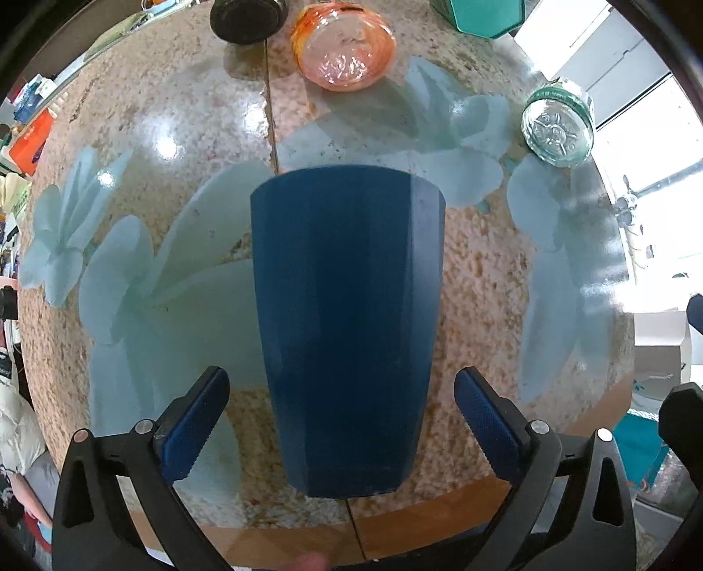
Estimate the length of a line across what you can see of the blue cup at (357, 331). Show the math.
Physical size ≈ 5.7 cm
Edges: (260, 334), (436, 329)
Size in the image = √((436 - 260)² + (334 - 329)²) = 176 px
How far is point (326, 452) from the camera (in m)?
0.079
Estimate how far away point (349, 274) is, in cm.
7.2
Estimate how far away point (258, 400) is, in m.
0.134
